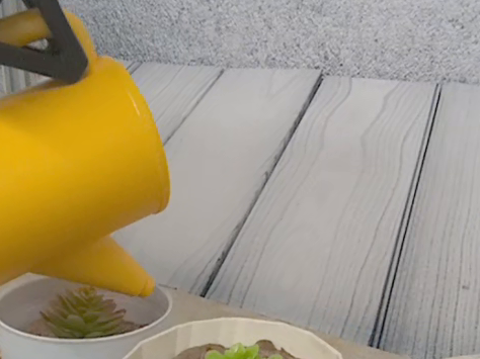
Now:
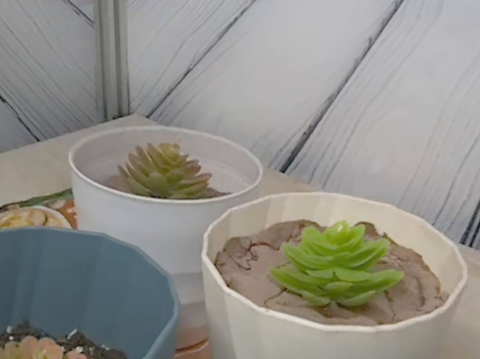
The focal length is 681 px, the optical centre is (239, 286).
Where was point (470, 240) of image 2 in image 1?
[376, 341]
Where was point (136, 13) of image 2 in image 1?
hidden
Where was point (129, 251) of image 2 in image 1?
out of view
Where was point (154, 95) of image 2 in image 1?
hidden
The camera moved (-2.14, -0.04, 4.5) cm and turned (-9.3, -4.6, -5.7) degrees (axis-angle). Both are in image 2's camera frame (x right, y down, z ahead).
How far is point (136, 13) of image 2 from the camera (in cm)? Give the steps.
In image 1: hidden, so can't triangulate
Depth ≈ 85.7 cm
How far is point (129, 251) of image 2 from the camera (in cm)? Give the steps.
In image 1: out of view, so can't triangulate
Depth ≈ 35.2 cm
